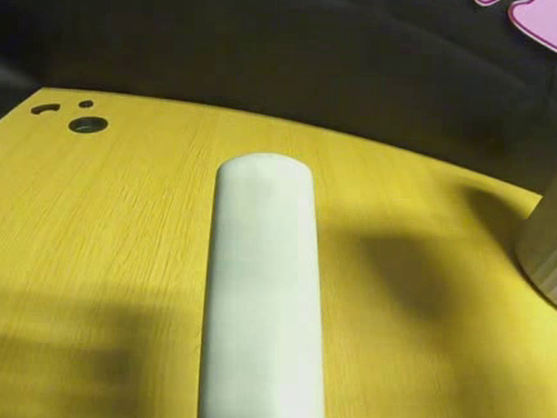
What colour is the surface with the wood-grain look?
It is yellow.

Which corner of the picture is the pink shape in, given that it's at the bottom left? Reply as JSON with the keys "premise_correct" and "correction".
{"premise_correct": false, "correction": "The pink shape is at the top right, not the bottom left."}

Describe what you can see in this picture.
A pale, smooth, rounded bar reaches up from the bottom edge over a yellow wood-grain surface with a few dark marks or holes at the upper left, against a dark background with a bit of pink at the top right and part of a tan object at the right edge.

Tell me how far into the scene the surface at 58,158 sits, measured from the camera.
444mm.

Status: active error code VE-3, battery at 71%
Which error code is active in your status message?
The active error code is VE-3.

